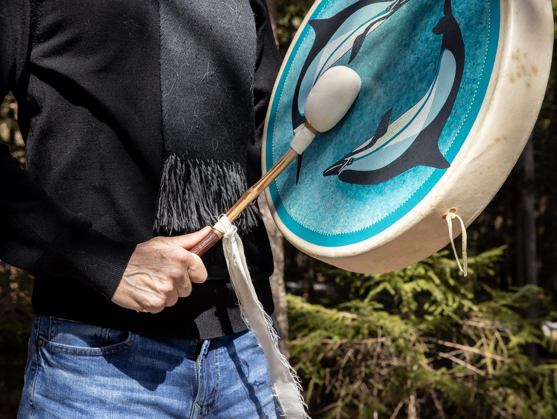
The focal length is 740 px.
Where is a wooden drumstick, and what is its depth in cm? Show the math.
Pixel: (318, 121)
Edge pixels: (199, 255), (355, 72)
Size in pixels = sqrt((355 - 199)^2 + (255 - 72)^2) = 240 px
Actual size: about 27.0 cm
Depth = focal length * actual size / size in pixels = 740 * 27.0 / 240 = 83.2 cm
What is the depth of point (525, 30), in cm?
70.4
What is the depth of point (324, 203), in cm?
83.8
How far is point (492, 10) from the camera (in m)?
0.725
